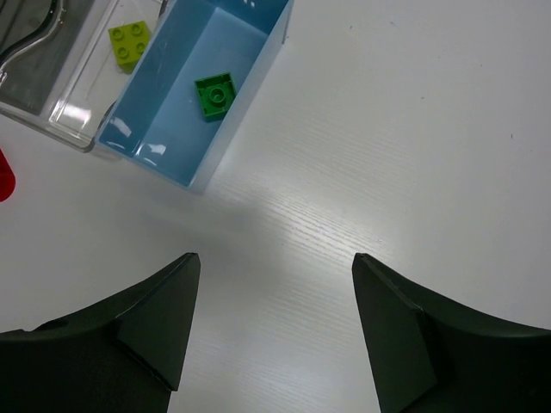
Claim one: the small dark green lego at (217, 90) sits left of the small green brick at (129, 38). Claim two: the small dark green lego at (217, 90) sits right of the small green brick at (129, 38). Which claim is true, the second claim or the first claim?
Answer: the second claim
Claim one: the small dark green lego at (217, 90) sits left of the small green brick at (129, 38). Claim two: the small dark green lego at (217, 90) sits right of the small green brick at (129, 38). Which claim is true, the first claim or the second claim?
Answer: the second claim
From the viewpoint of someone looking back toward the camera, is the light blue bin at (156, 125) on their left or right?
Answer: right
